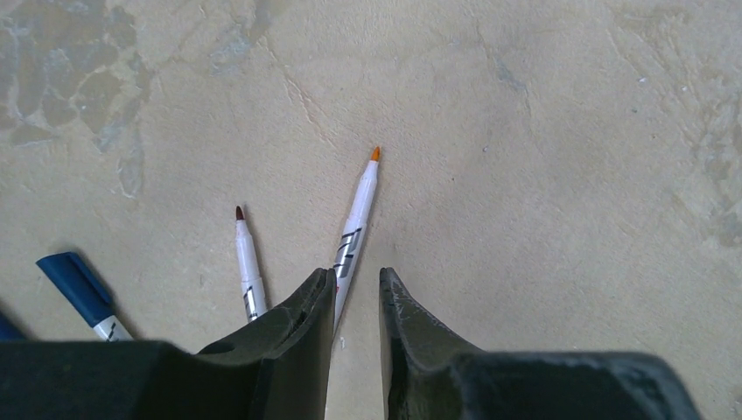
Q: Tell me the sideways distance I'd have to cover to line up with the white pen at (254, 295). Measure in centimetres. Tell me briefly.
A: Maybe 5.1 cm left.
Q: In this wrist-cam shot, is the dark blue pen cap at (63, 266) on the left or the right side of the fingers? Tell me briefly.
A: Should be left.
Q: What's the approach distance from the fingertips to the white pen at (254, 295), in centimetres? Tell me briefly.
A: About 0.9 cm along the axis.
